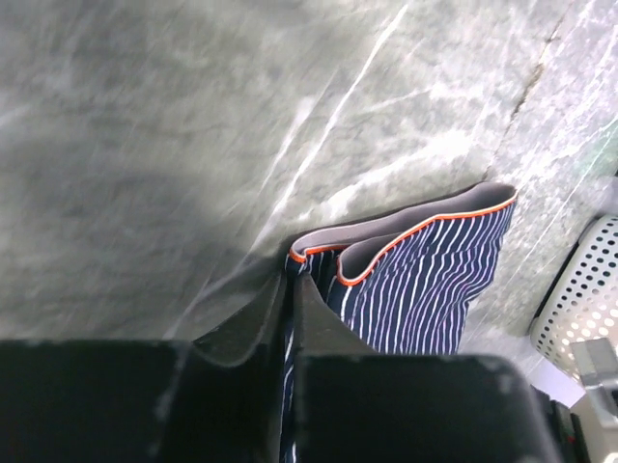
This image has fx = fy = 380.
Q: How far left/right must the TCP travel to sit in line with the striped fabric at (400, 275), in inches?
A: 2.2 to the right
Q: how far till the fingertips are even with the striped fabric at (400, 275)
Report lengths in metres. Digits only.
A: 0.034
